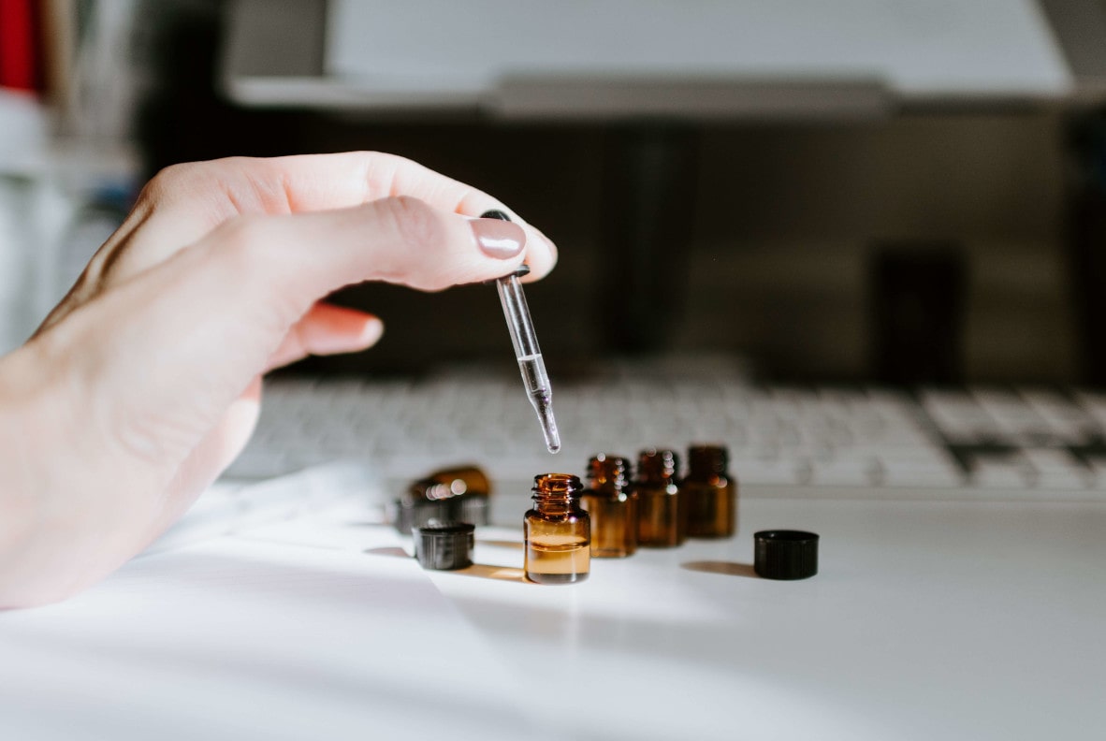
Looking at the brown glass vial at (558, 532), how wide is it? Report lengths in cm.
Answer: Roughly 1.5cm.
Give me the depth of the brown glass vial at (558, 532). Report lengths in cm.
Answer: 33.7cm from the camera.
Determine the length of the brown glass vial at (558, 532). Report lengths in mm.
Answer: I'd put the brown glass vial at (558, 532) at 25mm.
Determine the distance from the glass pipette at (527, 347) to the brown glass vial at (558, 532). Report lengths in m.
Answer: Best guess: 0.052m.
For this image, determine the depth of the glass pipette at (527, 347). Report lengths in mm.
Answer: Estimated at 367mm.
